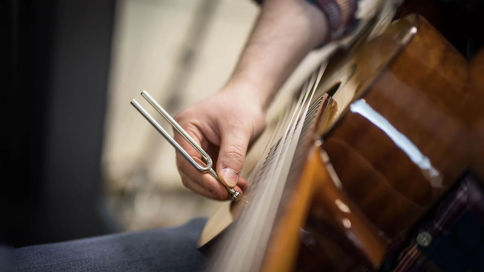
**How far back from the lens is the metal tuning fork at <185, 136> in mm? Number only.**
331

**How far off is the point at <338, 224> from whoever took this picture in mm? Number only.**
235

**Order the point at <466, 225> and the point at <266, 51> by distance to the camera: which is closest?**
point at <466, 225>

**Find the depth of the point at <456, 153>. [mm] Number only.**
264

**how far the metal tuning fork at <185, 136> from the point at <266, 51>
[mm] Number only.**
151

